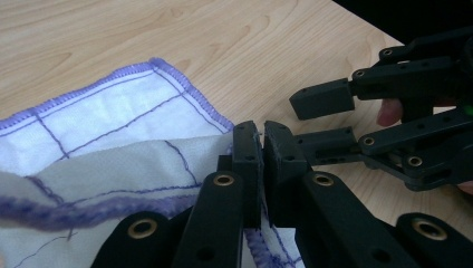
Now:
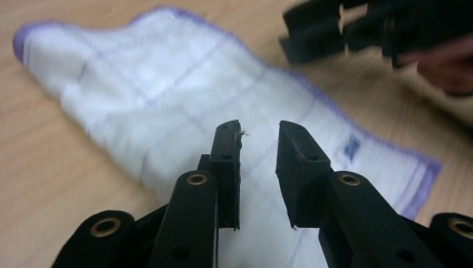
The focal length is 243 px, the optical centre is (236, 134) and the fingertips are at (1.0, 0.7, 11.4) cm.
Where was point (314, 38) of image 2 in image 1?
[326, 151]
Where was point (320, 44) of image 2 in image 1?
[333, 158]
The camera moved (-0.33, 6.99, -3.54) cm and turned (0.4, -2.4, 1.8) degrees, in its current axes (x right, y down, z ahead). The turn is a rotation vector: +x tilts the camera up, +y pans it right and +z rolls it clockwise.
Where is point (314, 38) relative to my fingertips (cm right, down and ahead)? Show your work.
Same point in image 1: (326, 151)
Lens distortion: small
Corrected for the turn = (326, 151) rotated by (-0.4, 2.4, -1.8) degrees = (338, 150)
Parallax in y = 150 − 38 = 112 px
Pixels from centre = 150 − 134 = 16 px
Depth = (focal length × move down − pixels from centre × move ahead) ÷ parallax = (243 × 6.99 − 16 × (-3.54)) ÷ 112 = (1698.57 − (-56.64)) ÷ 112 = 1755.21 ÷ 112 = 15.7 cm
Right of the camera = (x − centre x) × depth ÷ focal length = (314 − 236) × 15.7 ÷ 243 = 5.0 cm
Down from the camera = (y − centre y) × depth ÷ focal length = (38 − 134) × 15.7 ÷ 243 = -6.2 cm
Offset = (right, down, depth) − fingertips = (5.0, -6.2, 15.7) − (1.0, 0.7, 11.4) = (4.0, -6.9, 4.3) cm
Between the fingers? no
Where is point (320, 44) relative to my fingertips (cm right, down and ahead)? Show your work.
Same point in image 1: (333, 158)
Lens distortion: small
Corrected for the turn = (333, 158) rotated by (-0.4, 2.4, -1.8) degrees = (346, 157)
Parallax in y = 157 − 44 = 113 px
Pixels from centre = 157 − 134 = 23 px
Depth = (focal length × move down − pixels from centre × move ahead) ÷ parallax = (243 × 6.99 − 23 × (-3.54)) ÷ 113 = (1698.57 − (-81.42)) ÷ 113 = 1779.99 ÷ 113 = 15.8 cm
Right of the camera = (x − centre x) × depth ÷ focal length = (320 − 236) × 15.8 ÷ 243 = 5.5 cm
Down from the camera = (y − centre y) × depth ÷ focal length = (44 − 134) × 15.8 ÷ 243 = -5.9 cm
Offset = (right, down, depth) − fingertips = (5.5, -5.9, 15.8) − (1.0, 0.7, 11.4) = (4.5, -6.6, 4.4) cm
Between the fingers? no
